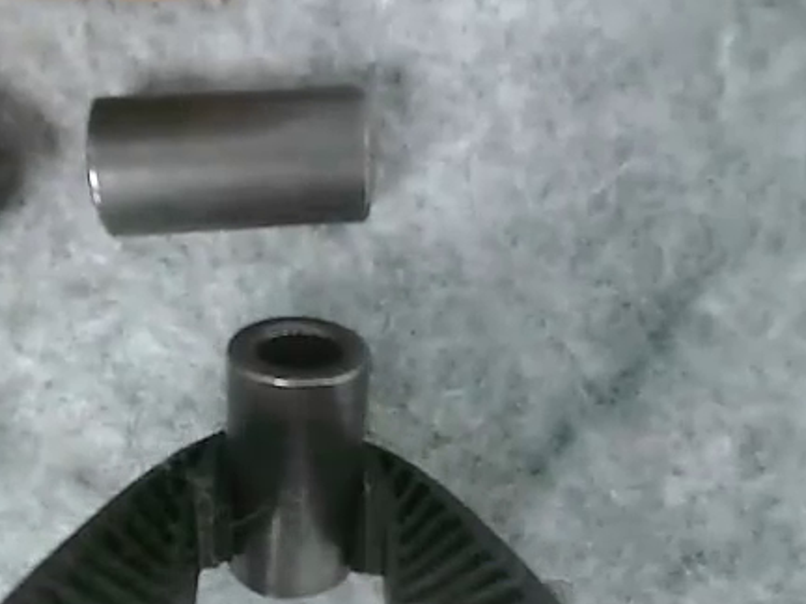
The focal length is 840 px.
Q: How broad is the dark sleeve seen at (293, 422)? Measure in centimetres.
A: About 1.8 centimetres.
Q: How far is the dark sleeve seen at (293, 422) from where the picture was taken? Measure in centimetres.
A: About 10.3 centimetres.
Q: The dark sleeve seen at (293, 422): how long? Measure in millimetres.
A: About 38 millimetres.
